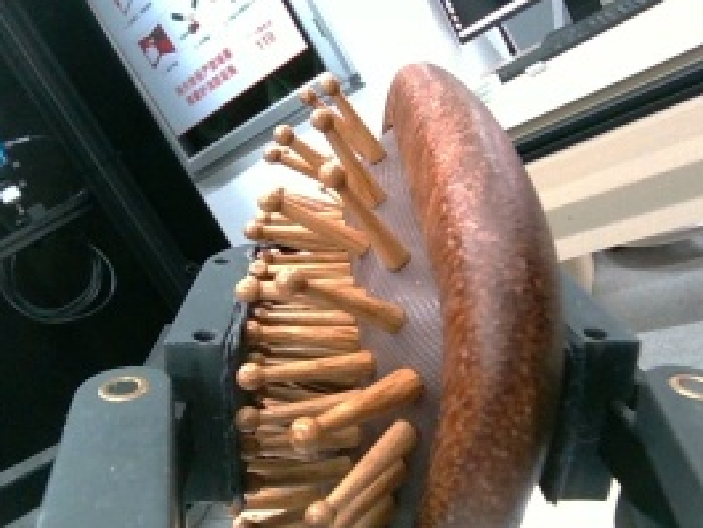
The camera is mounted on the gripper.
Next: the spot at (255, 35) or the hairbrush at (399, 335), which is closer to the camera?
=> Closer: the hairbrush at (399, 335)
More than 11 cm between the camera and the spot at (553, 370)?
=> No.
